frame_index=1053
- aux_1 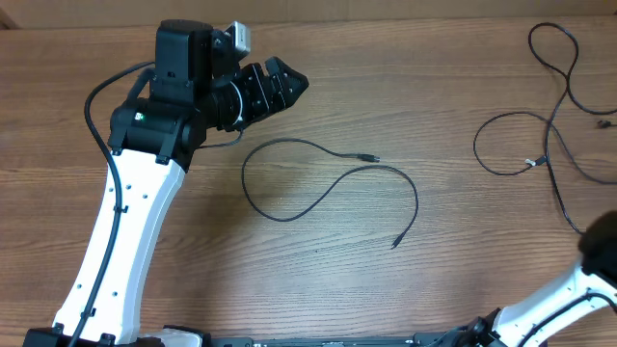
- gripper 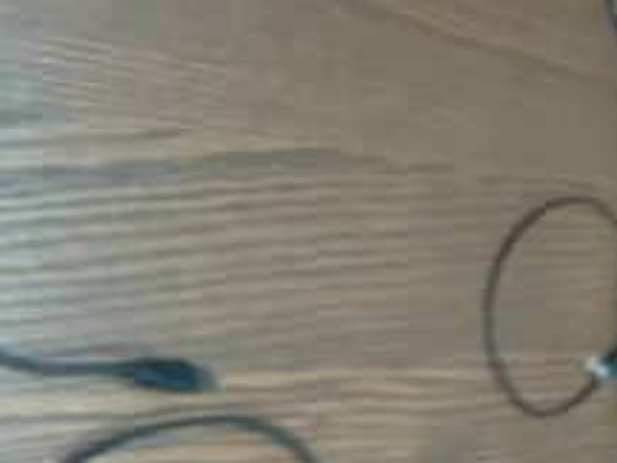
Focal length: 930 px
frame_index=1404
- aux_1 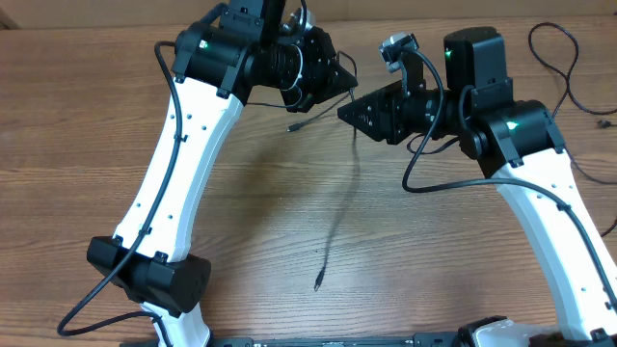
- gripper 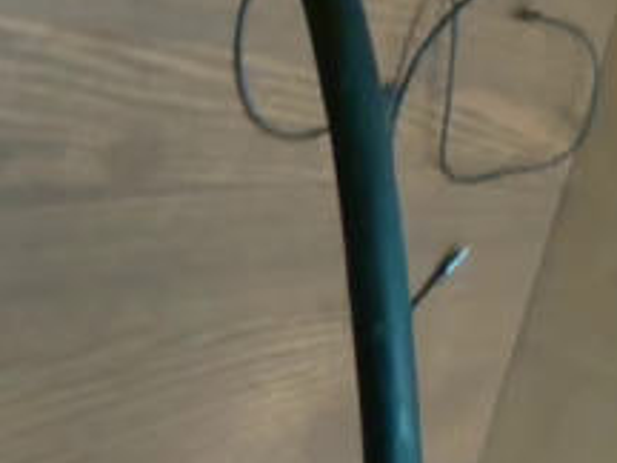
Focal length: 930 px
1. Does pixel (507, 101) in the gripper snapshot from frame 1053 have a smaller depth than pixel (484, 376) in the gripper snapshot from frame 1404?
Yes
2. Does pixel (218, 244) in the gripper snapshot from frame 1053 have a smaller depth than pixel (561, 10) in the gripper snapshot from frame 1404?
Yes
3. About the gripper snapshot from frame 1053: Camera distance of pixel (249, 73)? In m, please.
0.492
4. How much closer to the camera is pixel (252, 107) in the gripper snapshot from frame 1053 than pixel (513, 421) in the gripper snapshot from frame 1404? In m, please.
0.443
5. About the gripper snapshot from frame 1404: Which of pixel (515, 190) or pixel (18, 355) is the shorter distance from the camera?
pixel (18, 355)
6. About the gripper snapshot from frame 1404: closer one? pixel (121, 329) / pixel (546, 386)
pixel (121, 329)
